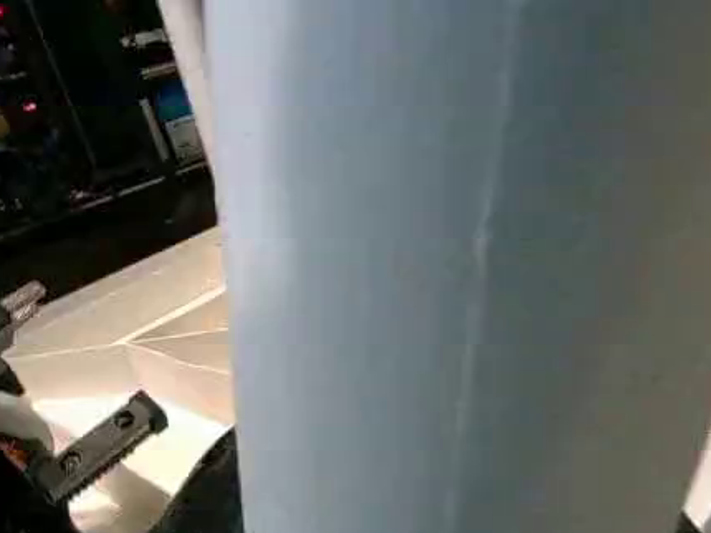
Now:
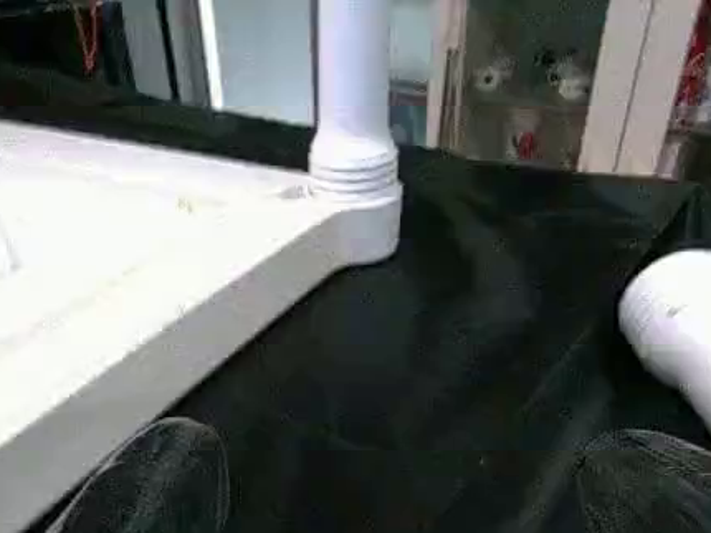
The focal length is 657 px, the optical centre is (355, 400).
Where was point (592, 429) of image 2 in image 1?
out of view
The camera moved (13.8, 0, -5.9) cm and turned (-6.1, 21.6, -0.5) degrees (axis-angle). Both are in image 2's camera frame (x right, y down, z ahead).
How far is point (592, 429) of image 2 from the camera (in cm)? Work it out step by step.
In image 1: out of view, so can't triangulate
Depth by eye ~ 31.5 cm
